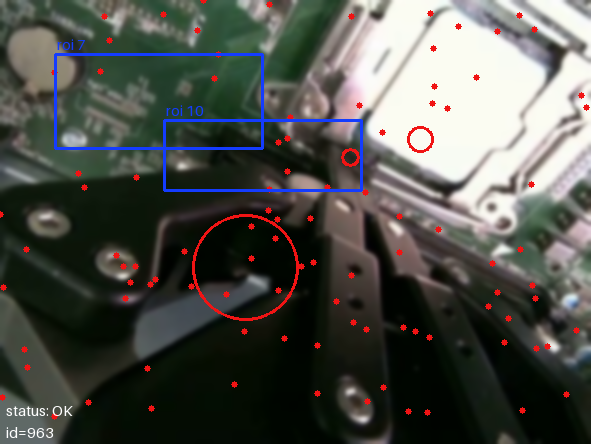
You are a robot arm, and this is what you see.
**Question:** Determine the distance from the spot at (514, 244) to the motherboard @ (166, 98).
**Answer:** 0.134 m

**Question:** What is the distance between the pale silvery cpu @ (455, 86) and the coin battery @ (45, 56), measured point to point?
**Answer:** 0.122 m

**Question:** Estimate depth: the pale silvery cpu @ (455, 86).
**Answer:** 0.133 m

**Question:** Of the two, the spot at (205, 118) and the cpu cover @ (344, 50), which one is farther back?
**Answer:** the spot at (205, 118)

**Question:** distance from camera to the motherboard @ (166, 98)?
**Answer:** 0.149 m

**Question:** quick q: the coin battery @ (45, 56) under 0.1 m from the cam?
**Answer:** no

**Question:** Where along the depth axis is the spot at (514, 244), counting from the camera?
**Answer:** 0.172 m

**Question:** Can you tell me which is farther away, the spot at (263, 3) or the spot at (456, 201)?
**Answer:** the spot at (456, 201)

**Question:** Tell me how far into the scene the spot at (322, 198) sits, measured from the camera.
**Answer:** 0.116 m

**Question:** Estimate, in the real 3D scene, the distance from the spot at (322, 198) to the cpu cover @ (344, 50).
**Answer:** 0.047 m

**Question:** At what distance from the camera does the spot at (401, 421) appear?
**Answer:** 0.073 m

